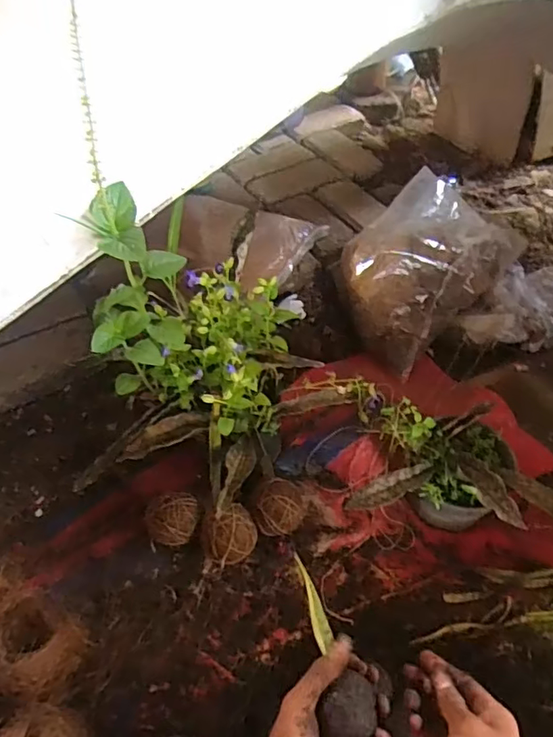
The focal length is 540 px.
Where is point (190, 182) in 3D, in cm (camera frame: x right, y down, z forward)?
(-9.3, -20.3, 58.9)

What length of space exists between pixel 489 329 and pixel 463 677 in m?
0.58

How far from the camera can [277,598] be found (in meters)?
0.67

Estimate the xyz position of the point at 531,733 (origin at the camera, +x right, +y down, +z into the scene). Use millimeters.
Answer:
(276, 394, 583)

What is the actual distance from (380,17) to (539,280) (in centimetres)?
57.3

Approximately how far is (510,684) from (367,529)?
8.98 inches

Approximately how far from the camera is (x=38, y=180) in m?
0.55

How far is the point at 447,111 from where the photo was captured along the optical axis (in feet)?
4.47

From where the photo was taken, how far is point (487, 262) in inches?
35.29

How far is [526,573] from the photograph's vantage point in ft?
2.19

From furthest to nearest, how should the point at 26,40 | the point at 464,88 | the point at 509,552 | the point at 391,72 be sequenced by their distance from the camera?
the point at 391,72 > the point at 464,88 > the point at 509,552 > the point at 26,40

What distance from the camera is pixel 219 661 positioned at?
623 mm

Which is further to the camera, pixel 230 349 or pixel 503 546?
pixel 503 546

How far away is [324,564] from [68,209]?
512 mm

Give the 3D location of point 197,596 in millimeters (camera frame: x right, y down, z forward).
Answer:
(-99, 283, 672)

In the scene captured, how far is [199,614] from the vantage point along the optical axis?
65.8 cm

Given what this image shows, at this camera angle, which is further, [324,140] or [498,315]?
[324,140]

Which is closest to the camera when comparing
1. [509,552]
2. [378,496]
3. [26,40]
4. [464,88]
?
[26,40]

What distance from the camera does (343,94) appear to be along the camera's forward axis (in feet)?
4.78

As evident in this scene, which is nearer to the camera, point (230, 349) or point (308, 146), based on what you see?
point (230, 349)

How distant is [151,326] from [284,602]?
373 mm

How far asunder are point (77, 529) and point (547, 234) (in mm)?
1035

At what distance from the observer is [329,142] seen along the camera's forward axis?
1.32m
